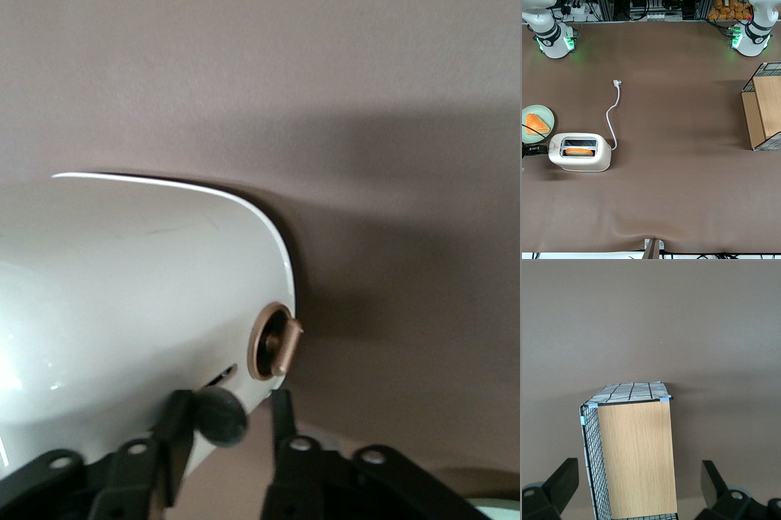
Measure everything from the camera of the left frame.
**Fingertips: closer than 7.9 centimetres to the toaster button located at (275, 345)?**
Yes.

